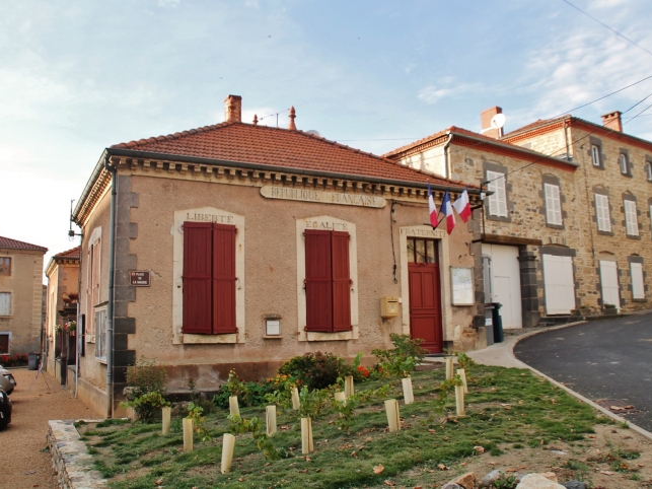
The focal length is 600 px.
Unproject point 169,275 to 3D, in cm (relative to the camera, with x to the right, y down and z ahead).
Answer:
(-266, 53, 1013)

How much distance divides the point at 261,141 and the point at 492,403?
7635 mm

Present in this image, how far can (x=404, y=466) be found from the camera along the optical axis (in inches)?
193

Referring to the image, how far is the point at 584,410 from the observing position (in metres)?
6.49

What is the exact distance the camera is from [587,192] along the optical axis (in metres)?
22.0

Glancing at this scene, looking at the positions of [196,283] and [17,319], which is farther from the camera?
[17,319]

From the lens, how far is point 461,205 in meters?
12.2

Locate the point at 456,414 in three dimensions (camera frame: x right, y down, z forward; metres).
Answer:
(1.40, 1.82, 6.39)

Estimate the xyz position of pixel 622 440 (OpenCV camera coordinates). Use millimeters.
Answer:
(2704, 1792, 5459)

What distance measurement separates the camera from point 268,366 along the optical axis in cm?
1056

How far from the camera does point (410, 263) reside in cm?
1262

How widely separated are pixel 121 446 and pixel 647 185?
2464 centimetres

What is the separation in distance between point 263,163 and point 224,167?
0.76 metres

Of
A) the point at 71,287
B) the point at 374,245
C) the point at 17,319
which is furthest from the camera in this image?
the point at 17,319

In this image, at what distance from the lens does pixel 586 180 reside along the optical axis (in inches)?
868

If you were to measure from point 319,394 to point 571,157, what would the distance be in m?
17.5

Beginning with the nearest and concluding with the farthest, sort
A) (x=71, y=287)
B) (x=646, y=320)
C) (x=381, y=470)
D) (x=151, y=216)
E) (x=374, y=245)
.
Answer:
(x=381, y=470), (x=151, y=216), (x=374, y=245), (x=646, y=320), (x=71, y=287)

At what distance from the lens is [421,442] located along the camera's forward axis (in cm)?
546

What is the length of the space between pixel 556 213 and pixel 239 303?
14010 millimetres

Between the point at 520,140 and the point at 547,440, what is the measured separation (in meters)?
19.4

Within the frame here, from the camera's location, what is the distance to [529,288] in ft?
62.5

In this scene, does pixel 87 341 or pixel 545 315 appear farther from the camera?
pixel 545 315
